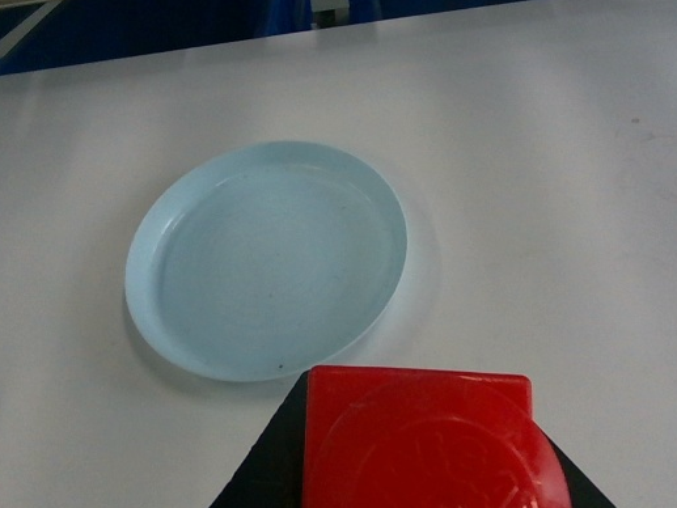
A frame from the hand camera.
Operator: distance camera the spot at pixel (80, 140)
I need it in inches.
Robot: The spot at pixel (80, 140) sits about 17.7 in away.
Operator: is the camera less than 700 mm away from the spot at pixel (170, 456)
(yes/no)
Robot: yes
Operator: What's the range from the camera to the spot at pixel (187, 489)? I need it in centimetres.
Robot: Somewhere near 27.5 cm.
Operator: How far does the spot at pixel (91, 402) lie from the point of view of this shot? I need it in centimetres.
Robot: 31.1 cm.
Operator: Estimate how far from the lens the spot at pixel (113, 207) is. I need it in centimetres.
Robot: 39.9 cm or so.
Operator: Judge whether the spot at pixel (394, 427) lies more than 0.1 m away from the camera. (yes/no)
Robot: no
